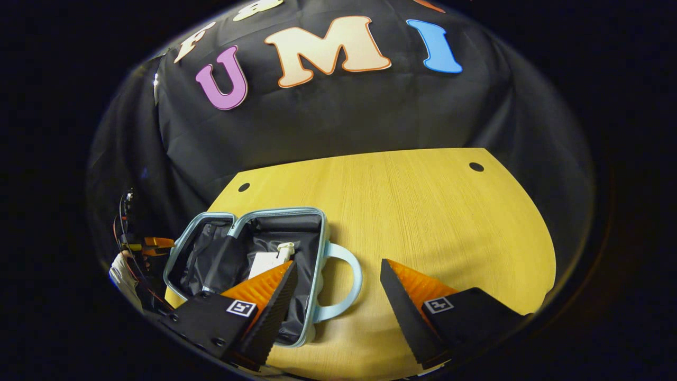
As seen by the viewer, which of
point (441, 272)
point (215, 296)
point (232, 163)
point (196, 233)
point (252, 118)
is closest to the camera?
point (215, 296)

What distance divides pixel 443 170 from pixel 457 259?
12.74 inches

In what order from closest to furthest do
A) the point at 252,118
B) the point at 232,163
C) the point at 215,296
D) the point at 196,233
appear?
the point at 215,296, the point at 196,233, the point at 252,118, the point at 232,163

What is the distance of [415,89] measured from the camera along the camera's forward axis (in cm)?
39.2

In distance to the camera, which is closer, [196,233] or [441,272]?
[441,272]

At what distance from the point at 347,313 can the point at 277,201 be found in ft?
1.33

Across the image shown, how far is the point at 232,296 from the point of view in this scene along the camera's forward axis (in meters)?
0.07

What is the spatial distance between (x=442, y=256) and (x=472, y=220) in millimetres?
134

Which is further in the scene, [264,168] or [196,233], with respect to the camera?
[264,168]

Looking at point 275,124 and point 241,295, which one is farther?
point 275,124

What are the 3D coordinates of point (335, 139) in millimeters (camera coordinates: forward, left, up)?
(575, 7, 228)

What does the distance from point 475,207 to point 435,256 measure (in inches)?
7.71

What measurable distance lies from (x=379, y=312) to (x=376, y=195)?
1.048ft

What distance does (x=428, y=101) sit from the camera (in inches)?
16.27

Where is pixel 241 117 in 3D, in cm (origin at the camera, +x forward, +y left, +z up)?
(49.9, 36.8, 34.2)

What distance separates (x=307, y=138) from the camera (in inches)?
22.70

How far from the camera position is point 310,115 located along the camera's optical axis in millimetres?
505

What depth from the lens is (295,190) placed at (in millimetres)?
529

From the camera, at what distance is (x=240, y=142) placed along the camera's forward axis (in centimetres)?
58.9

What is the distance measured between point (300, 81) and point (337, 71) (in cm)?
12.1

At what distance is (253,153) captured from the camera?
63.3 cm

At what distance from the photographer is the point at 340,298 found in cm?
25.0

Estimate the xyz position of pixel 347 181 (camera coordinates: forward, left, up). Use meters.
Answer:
(0.508, -0.031, 0.048)
